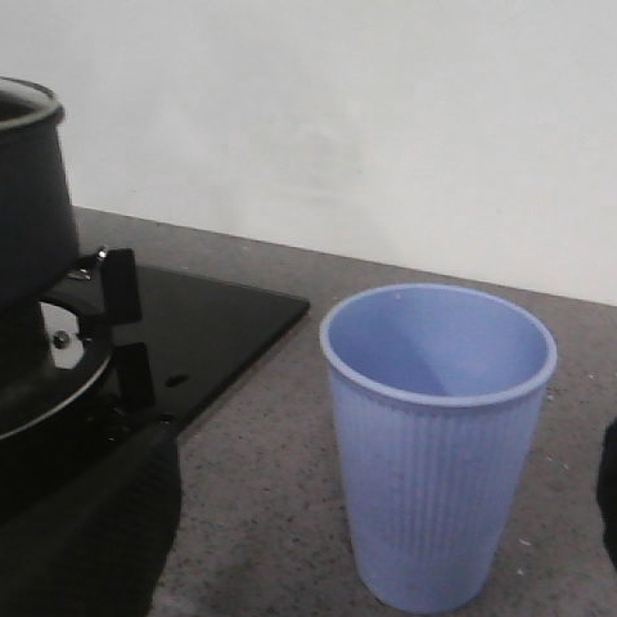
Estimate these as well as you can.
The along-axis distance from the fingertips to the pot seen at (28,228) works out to 200 millimeters.
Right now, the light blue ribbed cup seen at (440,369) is 146 millimeters from the gripper tips.
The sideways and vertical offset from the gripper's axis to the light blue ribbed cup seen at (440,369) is 19 millimeters to the right and 50 millimeters down.
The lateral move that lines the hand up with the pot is 174 millimeters to the left.
